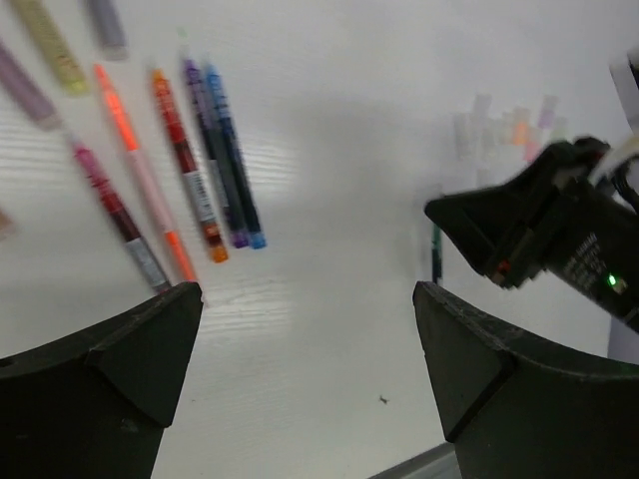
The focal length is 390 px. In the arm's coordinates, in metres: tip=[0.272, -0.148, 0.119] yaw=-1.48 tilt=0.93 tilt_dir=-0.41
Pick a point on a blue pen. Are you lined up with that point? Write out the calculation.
Blue pen: pixel (214, 82)
Where the gripper would land if lowered straight down: (215, 255)
Gap right in the image ≈ 0.001 m
Gap up in the image ≈ 0.104 m
Image right, in the arm's axes = (cos(yaw), sin(yaw)) = (cos(-1.48), sin(-1.48)) = (0.091, -0.996)
Image up, in the arm's axes = (-sin(yaw), cos(yaw)) = (0.996, 0.091)
Move = gap right × image right + gap up × image up = 0.001 × (0.091, -0.996) + 0.104 × (0.996, 0.091) = (0.104, 0.008) m
New position = tip + move = (0.272, -0.148) + (0.104, 0.008) = (0.376, -0.140) m
Length of the move = √(0.104² + 0.008²) = 0.104 m
Lined up (within 0.02 m)? 0.104 ≥ 0.02, so no
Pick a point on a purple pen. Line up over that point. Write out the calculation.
Purple pen: pixel (38, 107)
Where the gripper would land if lowered straight down: (215, 255)
Gap right in the image ≈ -0.085 m
Gap up in the image ≈ 0.078 m
Image right, in the arm's axes = (cos(yaw), sin(yaw)) = (cos(-1.48), sin(-1.48)) = (0.091, -0.996)
Image up, in the arm's axes = (-sin(yaw), cos(yaw)) = (0.996, 0.091)
Move = gap right × image right + gap up × image up = -0.085 × (0.091, -0.996) + 0.078 × (0.996, 0.091) = (0.070, 0.092) m
New position = tip + move = (0.272, -0.148) + (0.070, 0.092) = (0.342, -0.056) m
Length of the move = √(0.070² + 0.092²) = 0.116 m
Lined up before moving (within 0.02 m)? 0.116 ≥ 0.02, so no
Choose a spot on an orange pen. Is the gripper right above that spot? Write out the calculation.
Orange pen: pixel (141, 165)
Where the gripper would land if lowered straight down: (215, 255)
Gap right in the image ≈ -0.040 m
Gap up in the image ≈ 0.054 m
Image right, in the arm's axes = (cos(yaw), sin(yaw)) = (cos(-1.48), sin(-1.48)) = (0.091, -0.996)
Image up, in the arm's axes = (-sin(yaw), cos(yaw)) = (0.996, 0.091)
Move = gap right × image right + gap up × image up = -0.040 × (0.091, -0.996) + 0.054 × (0.996, 0.091) = (0.050, 0.045) m
New position = tip + move = (0.272, -0.148) + (0.050, 0.045) = (0.322, -0.103) m
Length of the move = √(0.050² + 0.045²) = 0.067 m
Lined up (within 0.02 m)? 0.067 ≥ 0.02, so no
